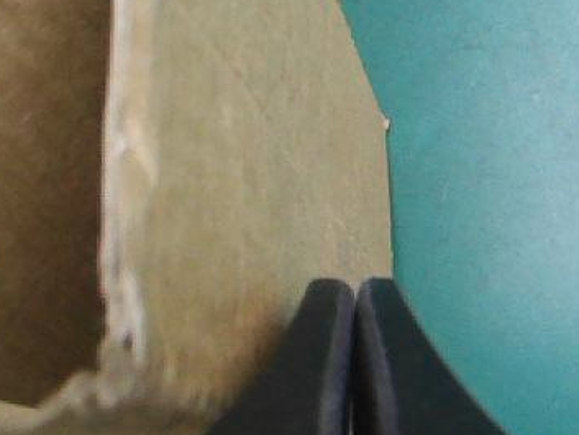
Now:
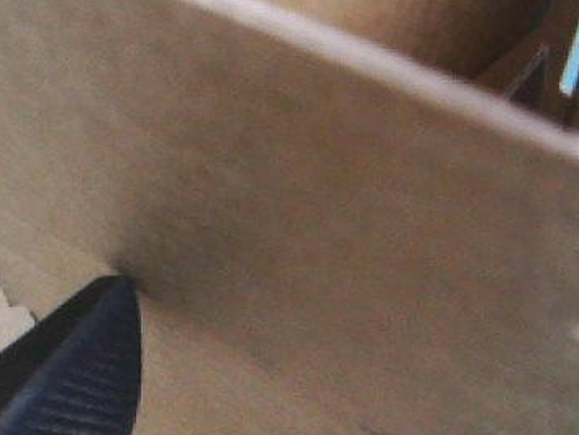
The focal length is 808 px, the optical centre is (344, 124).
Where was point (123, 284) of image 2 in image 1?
on the gripper
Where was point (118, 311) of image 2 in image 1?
on the gripper
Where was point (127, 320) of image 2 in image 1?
on the gripper
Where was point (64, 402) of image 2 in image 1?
on the gripper
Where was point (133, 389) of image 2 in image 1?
on the gripper
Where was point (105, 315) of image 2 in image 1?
on the gripper
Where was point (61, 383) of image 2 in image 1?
on the gripper
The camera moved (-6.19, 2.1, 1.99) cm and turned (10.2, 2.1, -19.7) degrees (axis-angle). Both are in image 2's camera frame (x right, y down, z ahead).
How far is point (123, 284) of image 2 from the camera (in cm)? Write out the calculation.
In image 1: it moves with the camera, so can't triangulate
Estimated depth ≈ 11.3 cm
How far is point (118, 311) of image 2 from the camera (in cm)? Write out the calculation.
In image 1: it moves with the camera, so can't triangulate
Estimated depth ≈ 10.9 cm
